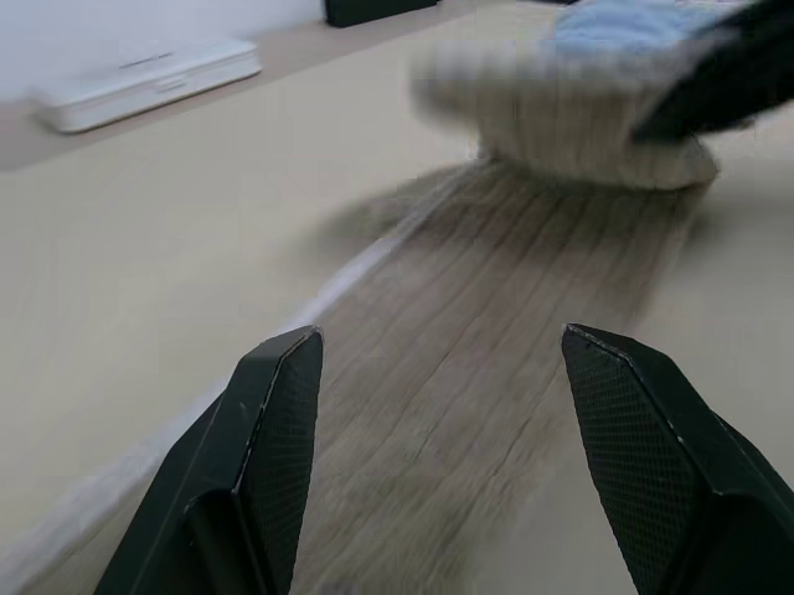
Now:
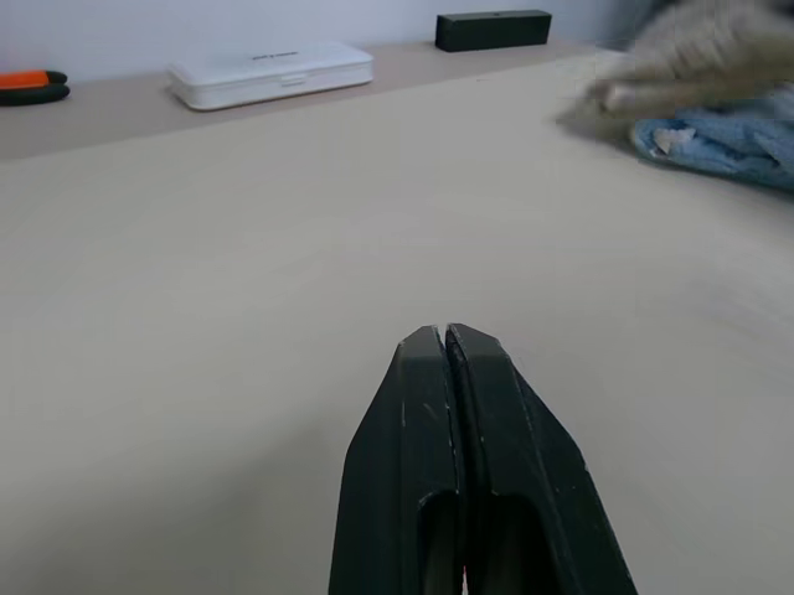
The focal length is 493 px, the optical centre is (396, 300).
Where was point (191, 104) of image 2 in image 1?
[61, 128]
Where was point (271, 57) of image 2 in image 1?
[143, 63]
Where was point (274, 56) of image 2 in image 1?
[147, 61]
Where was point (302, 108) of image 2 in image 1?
[185, 112]
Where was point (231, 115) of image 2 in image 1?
[108, 133]
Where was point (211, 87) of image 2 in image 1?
[78, 105]
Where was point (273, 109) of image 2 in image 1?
[154, 118]
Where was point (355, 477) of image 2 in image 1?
on the gripper
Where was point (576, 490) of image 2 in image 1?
on the gripper
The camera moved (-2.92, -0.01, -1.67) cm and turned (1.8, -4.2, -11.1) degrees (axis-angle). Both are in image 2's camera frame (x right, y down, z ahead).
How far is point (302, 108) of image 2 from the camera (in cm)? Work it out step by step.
Same point in image 1: (185, 112)
Lens distortion: small
Without the rotation = (185, 112) rotated by (-1.8, 4.2, 11.1) degrees = (265, 102)
Disparity in x = 265 - 302 = -37 px
Pixels from centre = 265 - 396 = -131 px
Depth = (focal length · move right - pixels from centre · move ahead) / disparity = (493 · (-2.92) - (-131) · (-1.67)) / (-37) = (-1439.56 - 218.77) / (-37) = -1658.33 / (-37) = 44.8 cm
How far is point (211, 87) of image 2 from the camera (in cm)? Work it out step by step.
Same point in image 1: (78, 105)
Lens distortion: small
Without the rotation = (78, 105) rotated by (-1.8, 4.2, 11.1) degrees = (169, 79)
Disparity in x = 169 - 211 = -42 px
Pixels from centre = 169 - 396 = -227 px
Depth = (focal length · move right - pixels from centre · move ahead) / disparity = (493 · (-2.92) - (-227) · (-1.67)) / (-42) = (-1439.56 - 379.09) / (-42) = -1818.65 / (-42) = 43.3 cm
